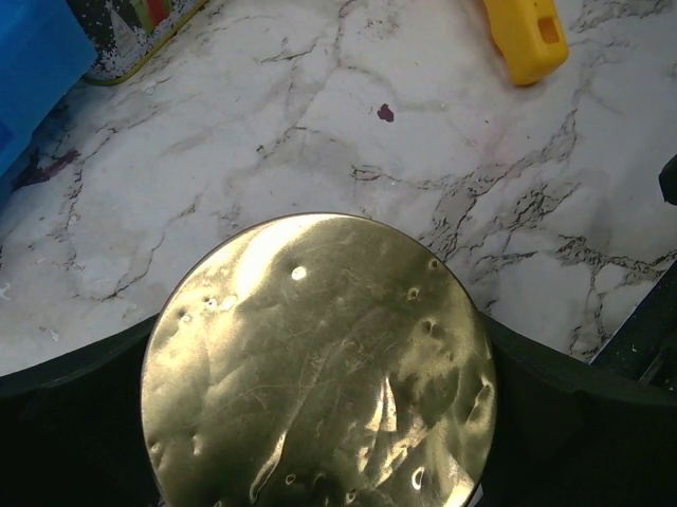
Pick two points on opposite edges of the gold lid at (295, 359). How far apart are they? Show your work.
True span ≈ 7.8 cm
Endpoints: (143, 359), (492, 359)
Span in the image = 492 - 143 = 349 px
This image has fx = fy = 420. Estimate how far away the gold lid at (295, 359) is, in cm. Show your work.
Depth = focal length * true span / span in the image = 420 * 7.8 / 349 = 9.4 cm
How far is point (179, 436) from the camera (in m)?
0.083
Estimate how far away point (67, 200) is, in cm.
16.4
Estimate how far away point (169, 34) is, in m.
0.189
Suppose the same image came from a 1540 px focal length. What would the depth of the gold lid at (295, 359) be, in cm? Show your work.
Depth = focal length * true span / span in the image = 1540 * 7.8 / 349 = 34.4 cm
